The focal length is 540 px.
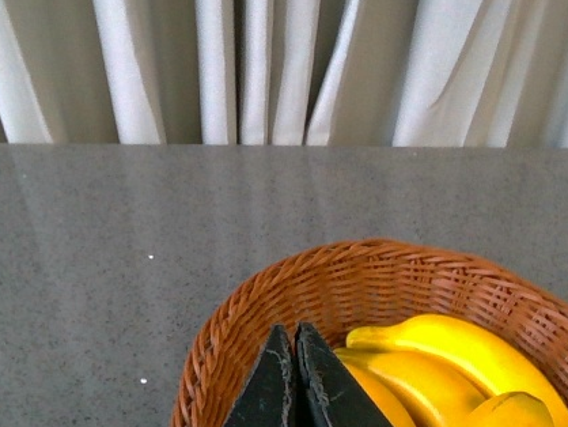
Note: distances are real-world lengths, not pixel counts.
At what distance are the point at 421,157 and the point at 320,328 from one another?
31.6 cm

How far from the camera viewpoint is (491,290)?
1.127 ft

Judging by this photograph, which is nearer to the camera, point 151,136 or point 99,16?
point 99,16

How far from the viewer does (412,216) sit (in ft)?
1.685

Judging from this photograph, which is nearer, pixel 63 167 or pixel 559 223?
pixel 559 223

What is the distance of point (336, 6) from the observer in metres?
0.538

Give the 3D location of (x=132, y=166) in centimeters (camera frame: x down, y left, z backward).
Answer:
(-5.1, 16.5, -57.9)

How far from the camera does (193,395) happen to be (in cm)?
26.8

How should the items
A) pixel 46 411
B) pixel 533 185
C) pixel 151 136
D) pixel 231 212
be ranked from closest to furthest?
pixel 46 411
pixel 231 212
pixel 533 185
pixel 151 136

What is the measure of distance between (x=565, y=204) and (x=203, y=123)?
385 mm

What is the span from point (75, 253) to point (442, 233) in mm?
323

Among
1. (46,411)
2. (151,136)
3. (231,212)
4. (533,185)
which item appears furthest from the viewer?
(151,136)

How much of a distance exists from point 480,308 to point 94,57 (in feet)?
1.567

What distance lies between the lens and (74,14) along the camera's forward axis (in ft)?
1.856

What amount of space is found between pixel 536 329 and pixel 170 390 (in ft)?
0.745

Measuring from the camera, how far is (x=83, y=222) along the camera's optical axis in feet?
1.612

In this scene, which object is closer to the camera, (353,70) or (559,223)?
(559,223)

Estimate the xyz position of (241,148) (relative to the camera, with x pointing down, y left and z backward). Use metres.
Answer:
(-0.074, 0.050, -0.618)

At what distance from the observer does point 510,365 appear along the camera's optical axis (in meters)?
0.301

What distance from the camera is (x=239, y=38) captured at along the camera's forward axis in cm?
55.7

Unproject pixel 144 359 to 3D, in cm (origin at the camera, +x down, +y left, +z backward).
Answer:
(10.0, 9.5, -36.3)

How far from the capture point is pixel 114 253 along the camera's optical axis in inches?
17.95

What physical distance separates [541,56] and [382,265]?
0.351 metres
